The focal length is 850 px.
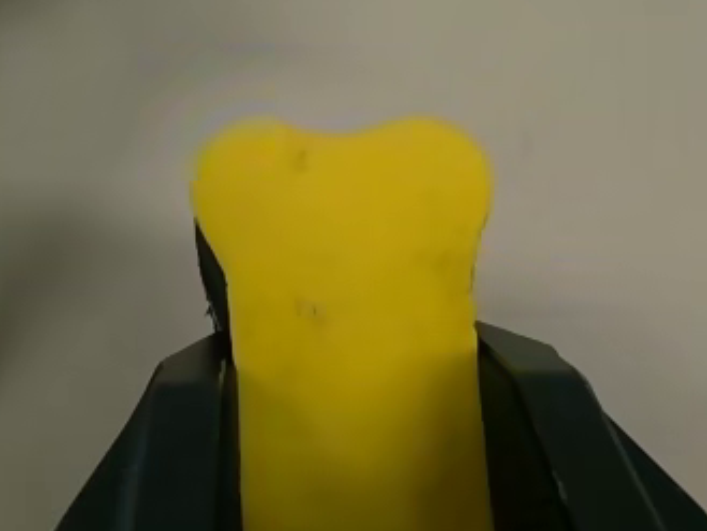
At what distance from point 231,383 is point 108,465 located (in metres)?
0.016

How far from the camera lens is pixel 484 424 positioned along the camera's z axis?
85 millimetres

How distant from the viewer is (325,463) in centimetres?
8.0

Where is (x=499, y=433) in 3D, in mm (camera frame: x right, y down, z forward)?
(14, 16, 81)

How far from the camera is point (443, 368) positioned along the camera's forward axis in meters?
0.086

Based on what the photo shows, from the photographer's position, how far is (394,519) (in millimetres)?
79

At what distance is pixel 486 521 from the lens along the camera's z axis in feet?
0.266

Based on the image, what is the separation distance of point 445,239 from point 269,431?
0.093 feet

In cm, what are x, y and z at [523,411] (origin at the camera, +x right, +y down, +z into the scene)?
(1.5, 1.3, 7.7)

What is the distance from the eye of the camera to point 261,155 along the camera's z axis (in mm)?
93

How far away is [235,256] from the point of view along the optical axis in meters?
0.089

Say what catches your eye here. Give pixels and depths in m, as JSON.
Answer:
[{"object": "eraser", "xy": [357, 435], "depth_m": 0.082}]

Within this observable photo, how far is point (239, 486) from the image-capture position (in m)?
0.078
